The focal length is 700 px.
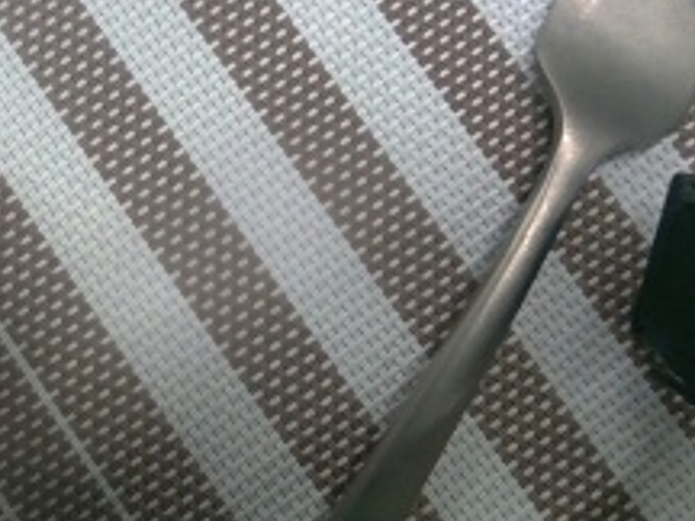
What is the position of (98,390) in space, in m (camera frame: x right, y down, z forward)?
(-0.033, 0.017, 0.088)

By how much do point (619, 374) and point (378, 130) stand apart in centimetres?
4.6

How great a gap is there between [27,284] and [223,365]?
2.8 centimetres

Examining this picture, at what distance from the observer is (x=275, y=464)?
3.58 inches

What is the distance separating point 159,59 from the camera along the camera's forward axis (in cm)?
9.2

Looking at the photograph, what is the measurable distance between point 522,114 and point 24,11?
0.229 ft

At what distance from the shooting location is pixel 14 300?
8.7 cm

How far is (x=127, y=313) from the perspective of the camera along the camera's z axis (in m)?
0.089

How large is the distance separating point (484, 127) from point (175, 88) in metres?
0.042

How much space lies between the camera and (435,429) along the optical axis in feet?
0.295

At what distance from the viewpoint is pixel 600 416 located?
98mm

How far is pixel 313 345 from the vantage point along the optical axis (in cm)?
9.3

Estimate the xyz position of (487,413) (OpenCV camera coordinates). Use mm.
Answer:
(18, 20, 96)

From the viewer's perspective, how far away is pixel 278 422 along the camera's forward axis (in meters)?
0.091
